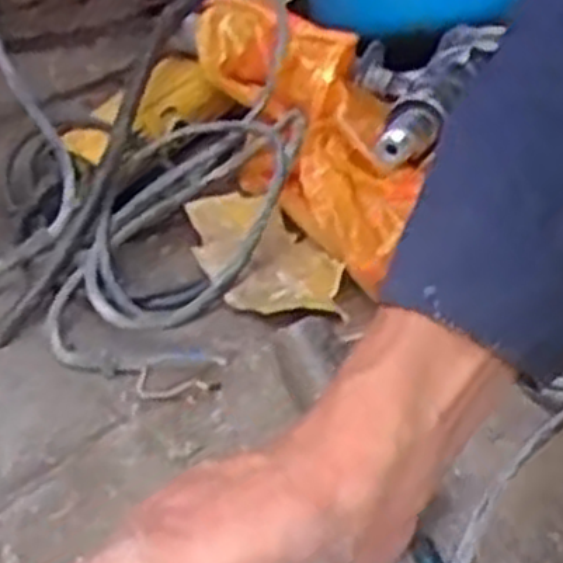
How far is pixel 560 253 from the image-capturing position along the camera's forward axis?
1.117 ft

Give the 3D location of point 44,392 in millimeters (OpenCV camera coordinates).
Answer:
(-150, 70, 640)

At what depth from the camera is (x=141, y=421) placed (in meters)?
0.62

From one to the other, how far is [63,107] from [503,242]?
679 mm

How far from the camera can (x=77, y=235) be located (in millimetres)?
710

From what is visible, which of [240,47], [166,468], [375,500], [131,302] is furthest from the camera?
[240,47]

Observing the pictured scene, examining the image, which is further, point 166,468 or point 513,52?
point 166,468

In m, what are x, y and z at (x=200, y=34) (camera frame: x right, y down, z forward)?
(-0.062, -0.188, 0.803)

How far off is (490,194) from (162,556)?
0.16 m

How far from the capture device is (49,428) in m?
0.61

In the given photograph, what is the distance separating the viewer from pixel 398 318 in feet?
1.11

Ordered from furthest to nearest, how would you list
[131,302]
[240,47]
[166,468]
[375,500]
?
[240,47], [131,302], [166,468], [375,500]

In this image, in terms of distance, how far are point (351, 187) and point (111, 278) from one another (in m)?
0.17

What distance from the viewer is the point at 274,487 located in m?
0.31

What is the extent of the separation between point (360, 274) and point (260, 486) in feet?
1.15

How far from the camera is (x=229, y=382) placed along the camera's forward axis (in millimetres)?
647

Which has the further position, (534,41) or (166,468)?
(166,468)

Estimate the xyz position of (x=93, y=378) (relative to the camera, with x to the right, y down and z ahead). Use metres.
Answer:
(-0.120, 0.062, 0.646)

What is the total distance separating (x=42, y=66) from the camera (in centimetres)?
98.5

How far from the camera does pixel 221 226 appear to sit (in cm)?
74.1

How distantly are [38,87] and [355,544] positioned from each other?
71.8 centimetres

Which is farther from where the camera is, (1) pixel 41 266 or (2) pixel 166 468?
(1) pixel 41 266
